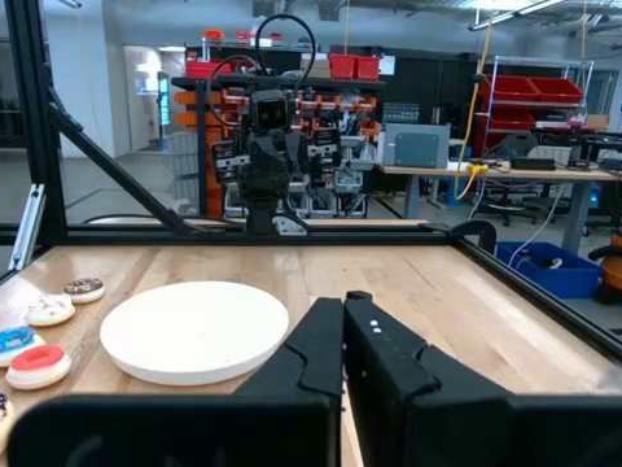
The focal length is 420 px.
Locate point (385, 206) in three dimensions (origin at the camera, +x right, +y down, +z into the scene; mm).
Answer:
(634, -227, 3619)

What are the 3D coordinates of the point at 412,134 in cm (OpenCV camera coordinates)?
(54.9, -53.7, 228.8)

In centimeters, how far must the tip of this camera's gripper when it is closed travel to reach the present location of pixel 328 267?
56.1

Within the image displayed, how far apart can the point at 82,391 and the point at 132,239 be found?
0.40m

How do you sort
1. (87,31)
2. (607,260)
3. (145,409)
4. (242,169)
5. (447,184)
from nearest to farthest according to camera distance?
(145,409) < (242,169) < (607,260) < (447,184) < (87,31)

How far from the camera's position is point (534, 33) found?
4800 mm

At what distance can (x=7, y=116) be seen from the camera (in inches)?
162.15

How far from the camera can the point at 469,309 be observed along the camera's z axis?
54.7 cm

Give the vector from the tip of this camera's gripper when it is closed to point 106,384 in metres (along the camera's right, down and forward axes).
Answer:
(-0.192, 0.117, 0.261)

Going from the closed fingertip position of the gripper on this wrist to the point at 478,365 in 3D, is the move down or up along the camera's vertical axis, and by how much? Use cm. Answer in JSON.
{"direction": "down", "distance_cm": 11.4}

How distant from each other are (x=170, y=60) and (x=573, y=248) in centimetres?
427.2

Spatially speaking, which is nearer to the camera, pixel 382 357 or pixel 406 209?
pixel 382 357

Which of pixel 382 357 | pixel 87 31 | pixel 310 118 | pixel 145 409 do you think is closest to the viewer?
pixel 145 409

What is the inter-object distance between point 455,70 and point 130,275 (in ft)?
13.43

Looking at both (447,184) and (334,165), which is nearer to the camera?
(334,165)

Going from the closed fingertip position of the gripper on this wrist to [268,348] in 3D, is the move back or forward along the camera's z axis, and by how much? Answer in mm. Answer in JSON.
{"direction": "forward", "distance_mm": 298}

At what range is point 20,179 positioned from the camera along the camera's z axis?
3.69 m

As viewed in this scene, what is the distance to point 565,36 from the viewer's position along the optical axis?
15.830ft

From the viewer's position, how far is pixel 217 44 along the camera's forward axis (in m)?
3.07

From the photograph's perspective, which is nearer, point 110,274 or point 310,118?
point 110,274

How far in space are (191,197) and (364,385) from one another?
266.4cm

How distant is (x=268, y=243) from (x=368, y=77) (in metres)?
1.71

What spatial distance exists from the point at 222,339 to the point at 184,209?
2291 millimetres

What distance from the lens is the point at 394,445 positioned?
2.57 inches

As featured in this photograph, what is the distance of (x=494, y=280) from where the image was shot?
642mm

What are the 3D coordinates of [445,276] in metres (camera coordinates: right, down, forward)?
(0.206, 0.067, 0.652)

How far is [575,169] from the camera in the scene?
8.072ft
